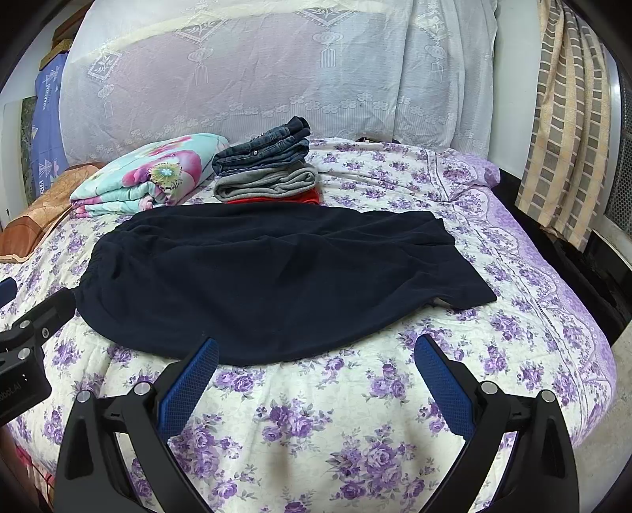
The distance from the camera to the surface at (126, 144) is 27.7 inches.
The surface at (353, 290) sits 13.5 inches from the camera.
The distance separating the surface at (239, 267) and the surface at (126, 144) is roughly 37.9 inches.
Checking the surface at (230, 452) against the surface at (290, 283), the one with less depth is the surface at (230, 452).
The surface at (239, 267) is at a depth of 12.6 inches.
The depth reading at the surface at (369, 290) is 13.7 inches.
